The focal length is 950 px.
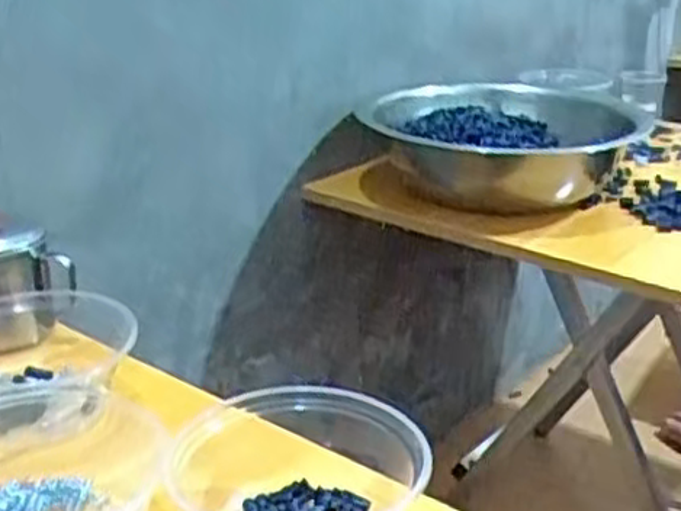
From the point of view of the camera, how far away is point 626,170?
112.6cm

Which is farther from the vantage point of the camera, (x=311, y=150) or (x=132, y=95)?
(x=311, y=150)

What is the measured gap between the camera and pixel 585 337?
1142 millimetres

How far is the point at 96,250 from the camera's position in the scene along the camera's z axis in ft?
2.871

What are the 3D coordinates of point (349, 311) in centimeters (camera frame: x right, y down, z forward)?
(1.1, 7.2, 121.3)

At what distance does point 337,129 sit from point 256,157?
0.091 meters

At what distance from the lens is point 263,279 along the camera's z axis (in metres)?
1.066

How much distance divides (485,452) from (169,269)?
57.6 centimetres

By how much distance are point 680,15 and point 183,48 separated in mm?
1097

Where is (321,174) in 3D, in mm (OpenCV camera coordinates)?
(-21, -88, 1038)

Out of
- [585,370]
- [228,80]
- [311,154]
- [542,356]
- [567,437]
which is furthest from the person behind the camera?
[542,356]

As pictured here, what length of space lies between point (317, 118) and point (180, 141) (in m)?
0.187

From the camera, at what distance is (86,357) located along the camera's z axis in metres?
0.693

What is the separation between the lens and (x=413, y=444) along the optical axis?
0.516m

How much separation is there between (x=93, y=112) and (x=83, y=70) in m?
0.039

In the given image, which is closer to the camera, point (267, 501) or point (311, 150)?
point (267, 501)

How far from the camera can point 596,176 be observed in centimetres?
101.5

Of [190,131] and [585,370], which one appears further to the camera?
[585,370]

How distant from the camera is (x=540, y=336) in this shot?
5.332 ft

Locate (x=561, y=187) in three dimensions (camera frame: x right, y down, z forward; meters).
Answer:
(0.235, -0.072, 1.006)

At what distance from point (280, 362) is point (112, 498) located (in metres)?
0.573

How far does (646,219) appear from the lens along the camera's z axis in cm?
100.3

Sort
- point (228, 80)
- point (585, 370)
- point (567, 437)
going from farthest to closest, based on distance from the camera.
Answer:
1. point (567, 437)
2. point (585, 370)
3. point (228, 80)
